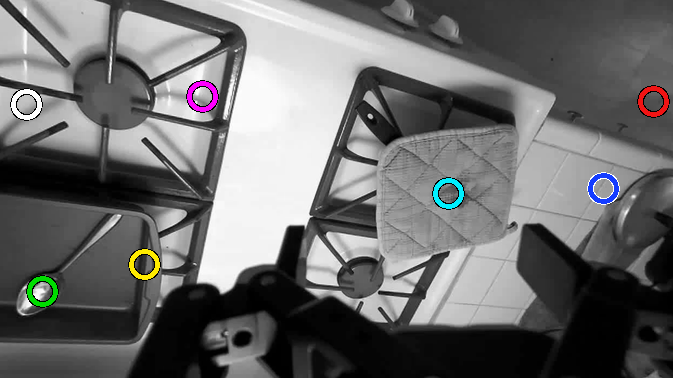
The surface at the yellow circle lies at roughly 55 centimetres from the camera.
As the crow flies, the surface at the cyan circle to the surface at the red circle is 184 centimetres.
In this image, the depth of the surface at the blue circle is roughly 70 centimetres.
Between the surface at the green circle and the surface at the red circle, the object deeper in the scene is the surface at the red circle.
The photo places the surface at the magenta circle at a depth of 49 centimetres.
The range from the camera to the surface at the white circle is 45 centimetres.
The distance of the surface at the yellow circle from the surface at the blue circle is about 76 centimetres.
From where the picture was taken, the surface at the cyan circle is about 53 centimetres away.
